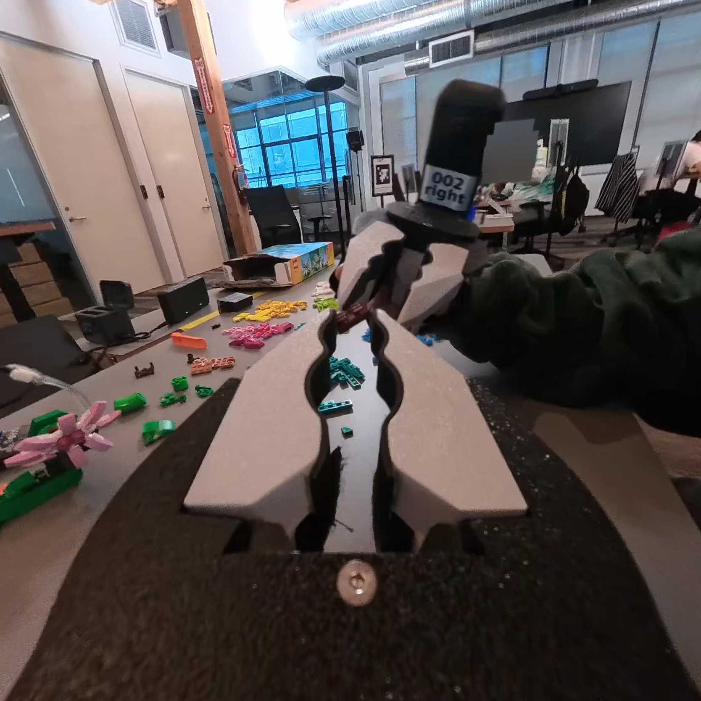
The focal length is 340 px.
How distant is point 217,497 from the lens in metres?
0.065

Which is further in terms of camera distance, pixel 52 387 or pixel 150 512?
pixel 52 387

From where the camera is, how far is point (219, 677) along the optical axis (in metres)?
0.042

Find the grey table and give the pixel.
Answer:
(81, 380)

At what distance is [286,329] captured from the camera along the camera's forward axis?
0.521m

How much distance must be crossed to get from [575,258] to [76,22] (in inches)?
216.92

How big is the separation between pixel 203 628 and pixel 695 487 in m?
0.439

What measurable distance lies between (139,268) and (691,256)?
4.875m

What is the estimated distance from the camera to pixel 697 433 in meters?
0.298

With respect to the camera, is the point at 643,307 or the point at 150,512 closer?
the point at 150,512

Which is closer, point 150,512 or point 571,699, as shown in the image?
point 571,699

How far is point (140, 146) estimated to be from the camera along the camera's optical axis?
3.995 meters

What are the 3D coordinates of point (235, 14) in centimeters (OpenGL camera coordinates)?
(-134.4, 396.0, -395.5)

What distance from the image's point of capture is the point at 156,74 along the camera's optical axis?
161.16 inches

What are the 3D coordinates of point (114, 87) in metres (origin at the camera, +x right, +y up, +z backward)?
(-2.571, 2.881, -3.687)

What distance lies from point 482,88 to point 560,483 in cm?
23.9

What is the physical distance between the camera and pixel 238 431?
0.079m

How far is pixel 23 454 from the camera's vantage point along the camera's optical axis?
0.710 ft
